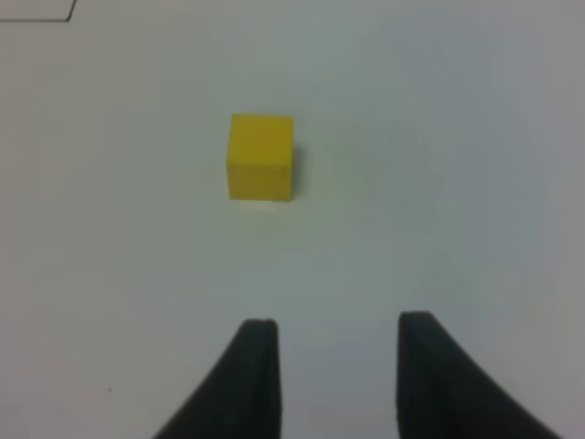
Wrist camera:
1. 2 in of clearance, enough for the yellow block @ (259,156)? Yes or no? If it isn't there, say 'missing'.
Yes.
